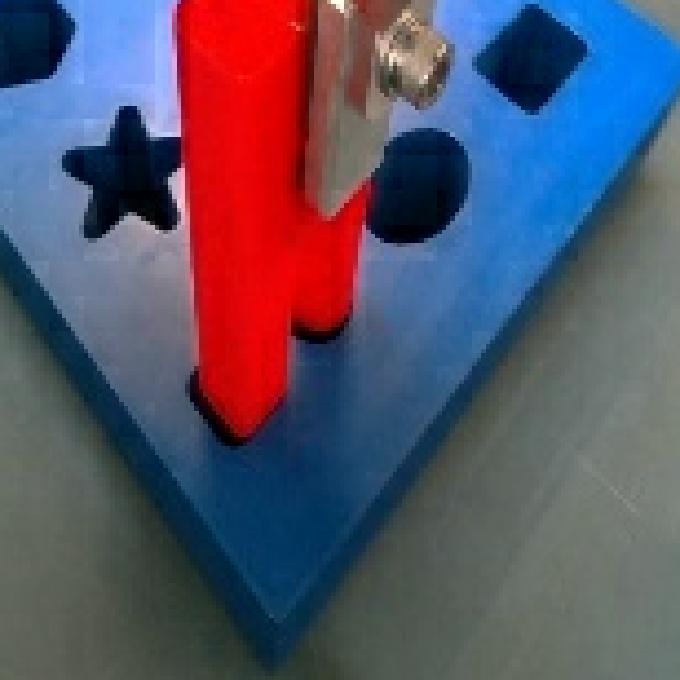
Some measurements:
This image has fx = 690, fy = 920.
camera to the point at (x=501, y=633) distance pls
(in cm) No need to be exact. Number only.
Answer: 23
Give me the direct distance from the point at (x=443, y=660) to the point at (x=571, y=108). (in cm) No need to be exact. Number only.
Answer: 15
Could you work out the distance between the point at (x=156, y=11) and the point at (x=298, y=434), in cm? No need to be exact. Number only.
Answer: 14
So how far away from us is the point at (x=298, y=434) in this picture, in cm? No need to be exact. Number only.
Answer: 20
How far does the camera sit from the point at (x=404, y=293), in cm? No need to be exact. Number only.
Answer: 22
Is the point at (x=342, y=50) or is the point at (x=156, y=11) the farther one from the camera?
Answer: point at (x=156, y=11)
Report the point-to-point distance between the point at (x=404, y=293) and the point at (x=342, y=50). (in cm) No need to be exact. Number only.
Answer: 11
